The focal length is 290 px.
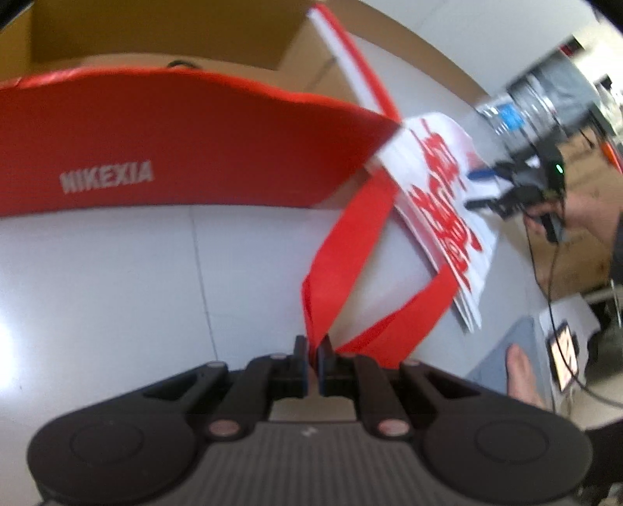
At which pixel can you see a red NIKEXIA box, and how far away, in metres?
(176, 155), 0.133 metres

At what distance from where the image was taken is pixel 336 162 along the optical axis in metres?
0.18

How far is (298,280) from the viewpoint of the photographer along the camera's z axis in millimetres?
214

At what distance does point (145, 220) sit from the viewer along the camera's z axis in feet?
0.56

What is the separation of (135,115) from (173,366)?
13.8cm

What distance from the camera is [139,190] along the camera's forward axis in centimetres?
15.1

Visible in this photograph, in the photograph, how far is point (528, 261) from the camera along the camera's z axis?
1.804 ft

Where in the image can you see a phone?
[562, 356]

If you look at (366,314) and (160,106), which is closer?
(160,106)

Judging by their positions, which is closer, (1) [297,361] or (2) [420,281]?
(1) [297,361]

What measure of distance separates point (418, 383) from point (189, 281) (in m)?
0.15

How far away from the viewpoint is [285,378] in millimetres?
92

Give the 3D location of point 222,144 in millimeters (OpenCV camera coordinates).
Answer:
(-47, -66, 136)

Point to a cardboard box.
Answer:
(155,35)

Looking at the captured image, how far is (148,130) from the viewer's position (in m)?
0.11

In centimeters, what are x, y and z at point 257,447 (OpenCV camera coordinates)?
(-1.1, 3.7, 5.0)

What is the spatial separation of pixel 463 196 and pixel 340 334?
285 mm

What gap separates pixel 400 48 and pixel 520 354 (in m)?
0.70

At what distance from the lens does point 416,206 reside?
0.923 feet

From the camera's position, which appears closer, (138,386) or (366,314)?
(138,386)
